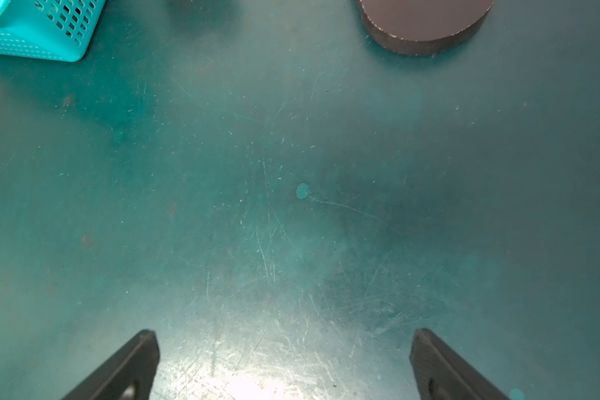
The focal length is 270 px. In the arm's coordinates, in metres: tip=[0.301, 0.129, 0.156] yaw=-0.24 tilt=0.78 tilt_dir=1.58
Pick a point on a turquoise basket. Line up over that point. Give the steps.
Turquoise basket: at (39, 21)
Spot straight below the gripper: (312, 311)
Gap right in the image ≈ -0.290 m
Gap up in the image ≈ 0.283 m
Image right, in the arm's axes = (cos(yaw), sin(yaw)) = (cos(-0.24), sin(-0.24)) = (0.971, -0.238)
Image up, in the arm's axes = (-sin(yaw), cos(yaw)) = (0.238, 0.971)
Move = gap right · image right + gap up · image up = -0.290 · (0.971, -0.238) + 0.283 · (0.238, 0.971) = (-0.214, 0.344) m
Goal = tip + move = (0.301, 0.129) + (-0.214, 0.344) = (0.087, 0.473) m
Length of the move = √((-0.214)² + 0.344²) = 0.405 m
Lined up to begin with (within 0.02 m)? 0.405 ≥ 0.02, so no
